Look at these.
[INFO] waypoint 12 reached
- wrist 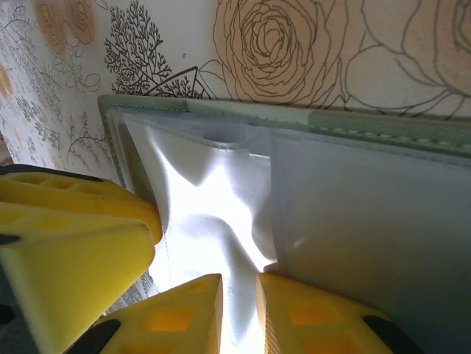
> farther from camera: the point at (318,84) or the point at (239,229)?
The point at (239,229)
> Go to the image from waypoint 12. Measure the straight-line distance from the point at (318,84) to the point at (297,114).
0.8 centimetres
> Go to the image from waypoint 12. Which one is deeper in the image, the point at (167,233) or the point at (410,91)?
The point at (167,233)
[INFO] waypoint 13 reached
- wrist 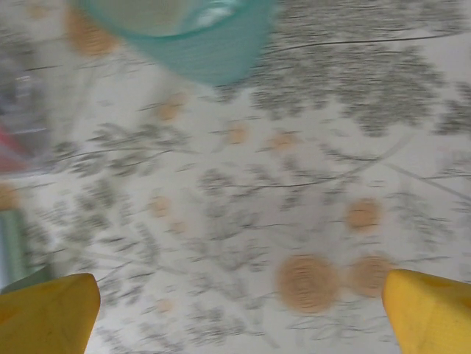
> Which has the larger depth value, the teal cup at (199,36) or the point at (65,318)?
The teal cup at (199,36)
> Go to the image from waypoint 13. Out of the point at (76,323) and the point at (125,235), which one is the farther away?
The point at (125,235)
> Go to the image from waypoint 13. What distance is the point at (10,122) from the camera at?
17.5 centimetres
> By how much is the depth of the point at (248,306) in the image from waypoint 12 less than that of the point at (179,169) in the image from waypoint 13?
8.1 centimetres
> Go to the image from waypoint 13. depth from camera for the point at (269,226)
18.3 centimetres
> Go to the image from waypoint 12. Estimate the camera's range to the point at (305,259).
8.0 centimetres
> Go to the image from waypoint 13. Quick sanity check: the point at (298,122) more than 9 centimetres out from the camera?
Yes
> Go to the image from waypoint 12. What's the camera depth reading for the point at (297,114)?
6.7 centimetres
